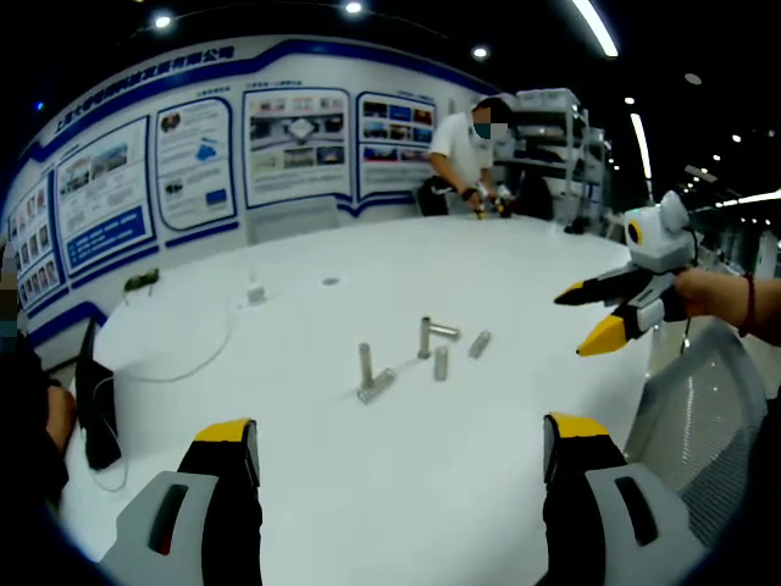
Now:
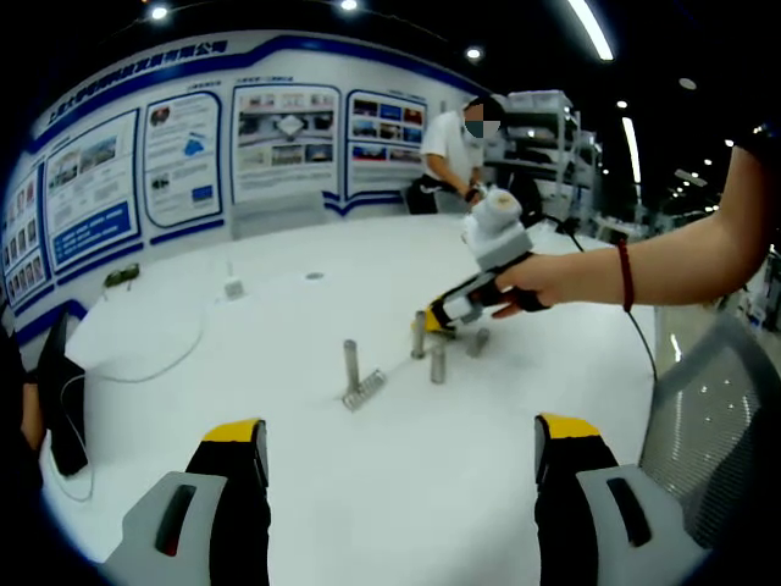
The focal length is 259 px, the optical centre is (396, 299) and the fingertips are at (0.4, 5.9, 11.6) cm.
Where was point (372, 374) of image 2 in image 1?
[383, 372]
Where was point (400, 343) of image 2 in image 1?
[409, 345]
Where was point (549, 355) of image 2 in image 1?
[549, 355]
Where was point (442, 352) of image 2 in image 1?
[446, 351]
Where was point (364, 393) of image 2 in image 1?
[377, 389]
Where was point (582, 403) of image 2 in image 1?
[582, 400]
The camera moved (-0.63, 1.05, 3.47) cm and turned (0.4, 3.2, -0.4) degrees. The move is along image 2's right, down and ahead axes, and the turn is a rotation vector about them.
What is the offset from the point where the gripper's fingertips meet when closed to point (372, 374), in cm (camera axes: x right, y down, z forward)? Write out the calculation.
In image 1: (383, 372)
Lens distortion: small
Corrected for the turn = (383, 372) rotated by (-0.4, -3.2, 0.4) degrees = (368, 374)
Parallax in x = 368 - 372 = -4 px, too small to triangulate
Estimated depth: about 26.0 cm
Right of the camera: about -2.4 cm
Down from the camera: about 7.7 cm
Offset = (right, down, depth) - fingertips = (-2.4, 7.7, 26.0) - (0.4, 5.9, 11.6) = (-2.8, 1.8, 14.4) cm
Between the fingers? no
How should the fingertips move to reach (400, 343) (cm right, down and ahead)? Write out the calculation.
In image 1: (409, 345)
Lens distortion: small
Corrected for the turn = (409, 345) rotated by (-0.4, -3.2, 0.4) degrees = (394, 347)
Parallax in x = 394 - 400 = -6 px, too small to triangulate
Estimated depth: about 32.2 cm
Right of the camera: about 0.6 cm
Down from the camera: about 5.6 cm
Offset = (right, down, depth) - fingertips = (0.6, 5.6, 32.2) - (0.4, 5.9, 11.6) = (0.2, -0.3, 20.6) cm
Between the fingers? no
